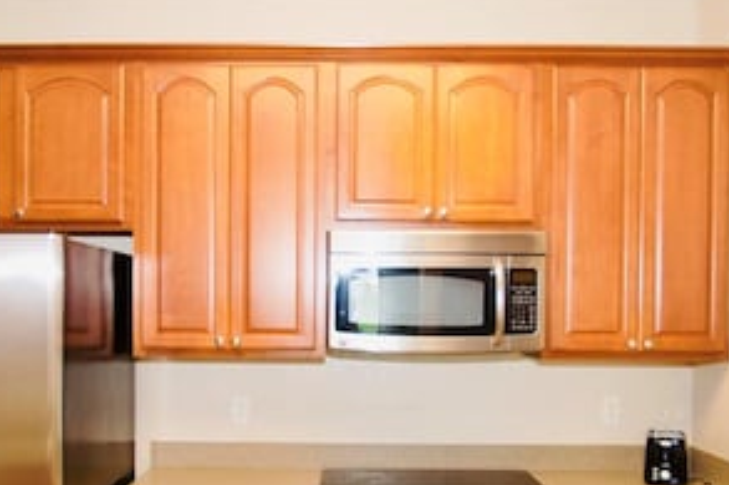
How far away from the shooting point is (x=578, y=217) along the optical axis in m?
2.41

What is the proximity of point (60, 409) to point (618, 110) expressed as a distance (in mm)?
2101

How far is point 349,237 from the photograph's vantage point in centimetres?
235

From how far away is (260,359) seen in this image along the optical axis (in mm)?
2530

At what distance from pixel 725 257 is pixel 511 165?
0.84 meters

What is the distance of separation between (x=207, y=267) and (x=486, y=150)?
109 centimetres

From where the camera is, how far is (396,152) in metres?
2.44

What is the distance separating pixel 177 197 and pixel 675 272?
1.81 meters

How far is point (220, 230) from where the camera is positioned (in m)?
2.41

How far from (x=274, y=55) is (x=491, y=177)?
890 mm

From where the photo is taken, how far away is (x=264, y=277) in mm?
2401

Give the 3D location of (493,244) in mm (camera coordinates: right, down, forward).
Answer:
(454, 18, 2334)

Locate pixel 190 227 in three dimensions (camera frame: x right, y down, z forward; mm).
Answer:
(-623, -44, 2407)

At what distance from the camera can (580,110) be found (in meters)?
2.44

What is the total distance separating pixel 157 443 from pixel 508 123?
72.7 inches

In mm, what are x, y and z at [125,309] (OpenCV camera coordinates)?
(-897, 262, 2495)

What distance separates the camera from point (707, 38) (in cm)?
266

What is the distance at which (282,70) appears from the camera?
2460 mm
